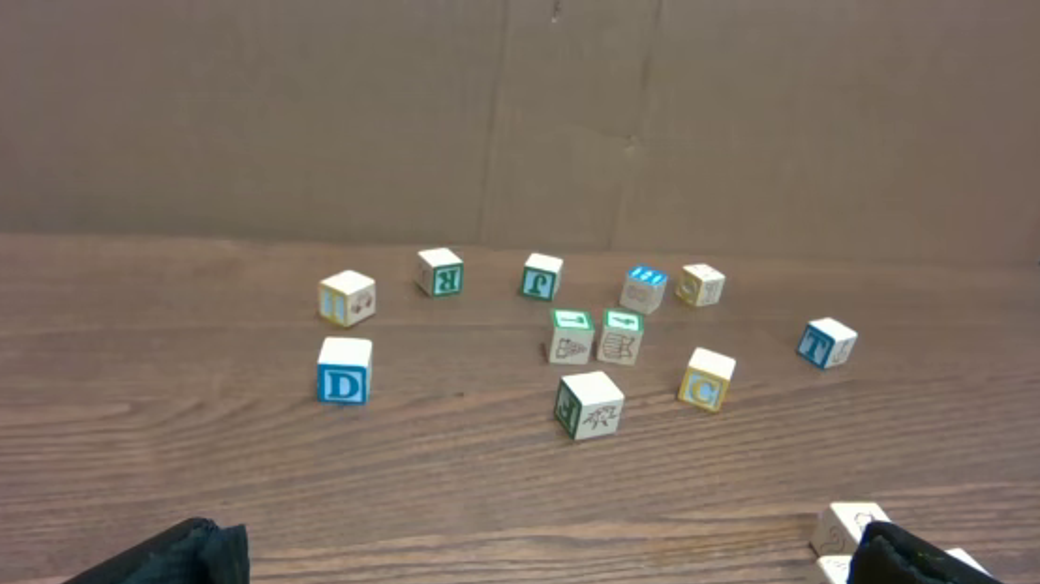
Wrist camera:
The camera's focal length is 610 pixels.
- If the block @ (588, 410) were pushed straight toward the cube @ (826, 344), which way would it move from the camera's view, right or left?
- Right
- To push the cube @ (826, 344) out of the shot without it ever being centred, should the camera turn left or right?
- Left
